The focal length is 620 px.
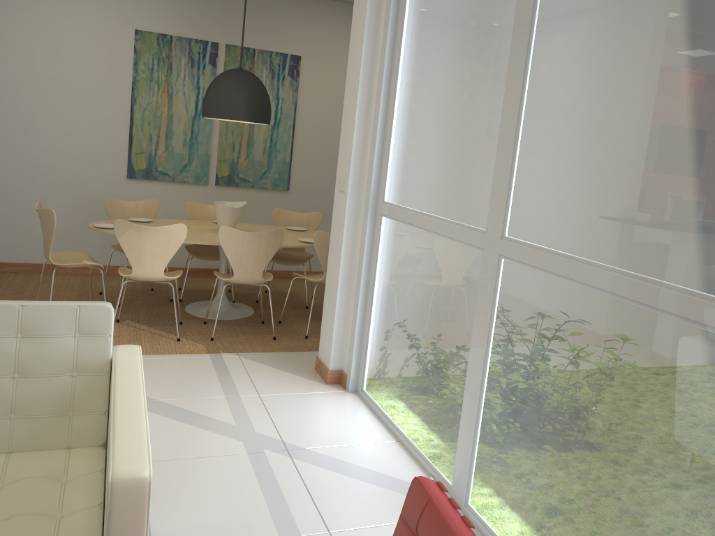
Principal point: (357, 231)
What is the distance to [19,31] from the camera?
19.3ft

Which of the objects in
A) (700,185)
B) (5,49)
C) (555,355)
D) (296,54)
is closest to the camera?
(700,185)

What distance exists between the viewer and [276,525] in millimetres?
2562

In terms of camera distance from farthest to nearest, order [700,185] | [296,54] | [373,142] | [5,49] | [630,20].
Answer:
[296,54]
[5,49]
[373,142]
[630,20]
[700,185]

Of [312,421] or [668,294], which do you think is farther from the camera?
[312,421]

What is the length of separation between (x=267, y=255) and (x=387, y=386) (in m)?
1.66

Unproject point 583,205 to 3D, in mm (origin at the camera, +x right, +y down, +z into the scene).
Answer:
(800, -92, 2191)

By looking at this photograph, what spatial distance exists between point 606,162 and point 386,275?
1836 millimetres

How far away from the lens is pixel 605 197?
82.4 inches

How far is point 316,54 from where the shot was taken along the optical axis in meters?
6.92

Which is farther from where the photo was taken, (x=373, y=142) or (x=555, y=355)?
(x=373, y=142)

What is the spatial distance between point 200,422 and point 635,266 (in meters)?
2.45

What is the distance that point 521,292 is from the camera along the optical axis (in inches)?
98.3

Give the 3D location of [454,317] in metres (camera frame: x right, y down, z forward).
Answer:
(0.47, 0.42, 2.97)

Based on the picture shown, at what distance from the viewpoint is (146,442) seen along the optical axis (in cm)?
164

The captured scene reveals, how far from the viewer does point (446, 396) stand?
3.00m

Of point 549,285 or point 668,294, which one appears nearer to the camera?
point 668,294

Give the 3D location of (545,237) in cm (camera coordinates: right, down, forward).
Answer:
(72, 2, 237)

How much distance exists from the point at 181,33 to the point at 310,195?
220 centimetres

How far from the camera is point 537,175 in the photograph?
2440 mm

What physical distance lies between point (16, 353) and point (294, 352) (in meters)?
2.73

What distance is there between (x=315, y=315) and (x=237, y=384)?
6.17 feet

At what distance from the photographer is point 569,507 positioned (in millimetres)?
2179
